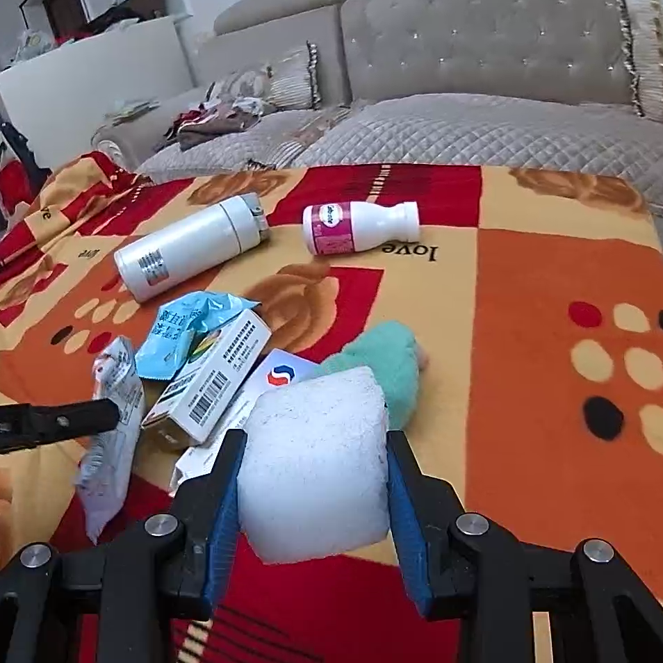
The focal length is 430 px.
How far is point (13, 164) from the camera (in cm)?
135.6
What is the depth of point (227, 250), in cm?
44.9
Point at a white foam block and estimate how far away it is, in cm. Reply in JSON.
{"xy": [312, 479], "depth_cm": 9.5}
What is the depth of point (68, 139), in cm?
153.1
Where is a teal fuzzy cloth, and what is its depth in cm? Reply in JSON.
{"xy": [386, 347], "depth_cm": 23.7}
